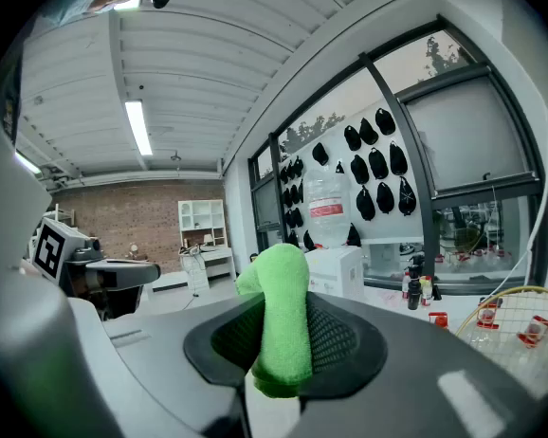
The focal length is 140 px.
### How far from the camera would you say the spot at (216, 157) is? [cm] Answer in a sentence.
From where the picture was taken, the spot at (216, 157) is about 330.0 cm away.

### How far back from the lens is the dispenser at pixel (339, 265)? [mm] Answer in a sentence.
The distance from the camera to the dispenser at pixel (339, 265) is 656 mm.

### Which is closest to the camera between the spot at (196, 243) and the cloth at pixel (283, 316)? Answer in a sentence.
Of the spot at (196, 243) and the cloth at pixel (283, 316), the lower depth value goes to the cloth at pixel (283, 316).

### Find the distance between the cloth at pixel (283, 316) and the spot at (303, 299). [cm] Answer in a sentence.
The actual distance between the cloth at pixel (283, 316) and the spot at (303, 299) is close to 1.9 cm.

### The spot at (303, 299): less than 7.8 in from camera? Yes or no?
yes

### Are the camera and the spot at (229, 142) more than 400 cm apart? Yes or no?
no

